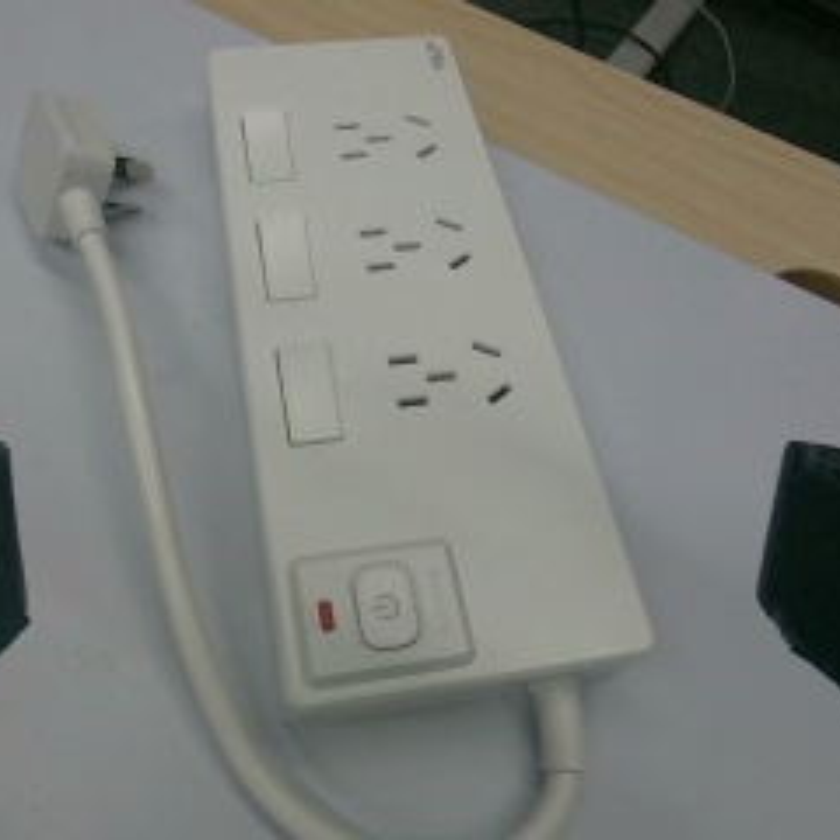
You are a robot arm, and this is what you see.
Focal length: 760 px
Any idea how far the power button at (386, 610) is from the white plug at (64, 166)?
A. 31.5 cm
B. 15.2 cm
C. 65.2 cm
B
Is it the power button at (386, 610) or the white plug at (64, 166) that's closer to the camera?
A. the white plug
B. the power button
B
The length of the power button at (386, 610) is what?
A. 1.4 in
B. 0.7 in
B
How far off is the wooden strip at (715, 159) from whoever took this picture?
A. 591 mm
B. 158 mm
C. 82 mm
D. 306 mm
D
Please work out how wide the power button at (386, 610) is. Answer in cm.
1.2 cm.
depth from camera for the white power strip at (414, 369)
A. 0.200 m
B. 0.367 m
A
